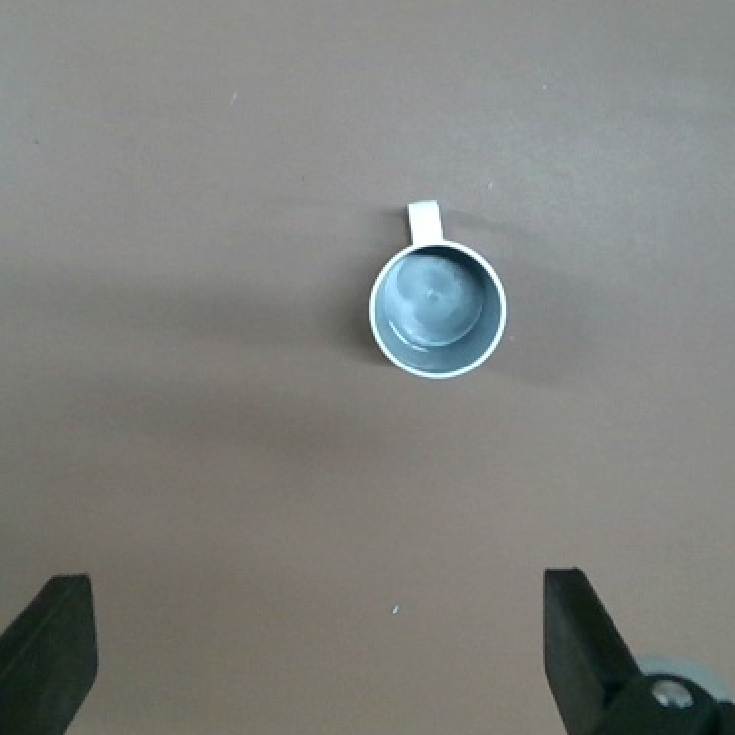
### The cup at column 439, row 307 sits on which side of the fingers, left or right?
right

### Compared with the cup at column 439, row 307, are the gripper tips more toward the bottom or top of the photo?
bottom

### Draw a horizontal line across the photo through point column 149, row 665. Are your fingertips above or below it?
above

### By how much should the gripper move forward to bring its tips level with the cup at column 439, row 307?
~0.394 m

